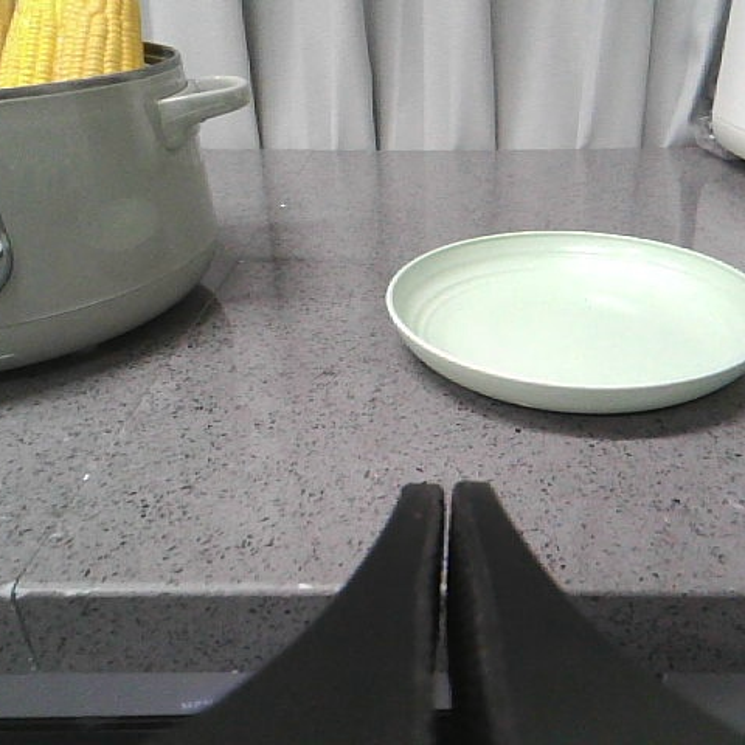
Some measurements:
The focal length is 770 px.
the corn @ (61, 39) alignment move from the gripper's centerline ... left by 20.9 cm and up by 7.7 cm
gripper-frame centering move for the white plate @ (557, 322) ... right by 6.4 cm and down by 6.7 cm
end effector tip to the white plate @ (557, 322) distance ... 31.2 cm
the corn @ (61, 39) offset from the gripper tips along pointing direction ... 36.1 cm
